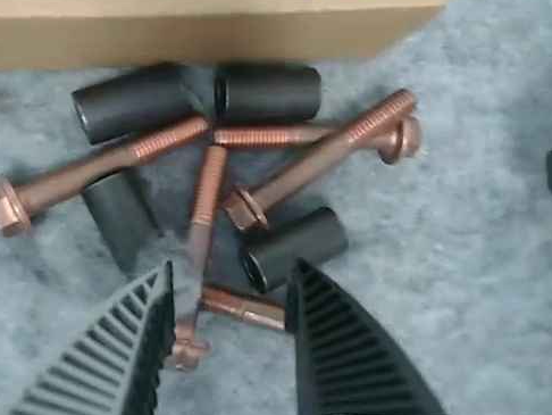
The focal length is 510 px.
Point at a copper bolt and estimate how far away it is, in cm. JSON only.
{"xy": [247, 208], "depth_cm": 17.5}
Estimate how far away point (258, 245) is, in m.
0.171
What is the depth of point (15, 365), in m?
0.170
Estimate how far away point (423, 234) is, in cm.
19.3
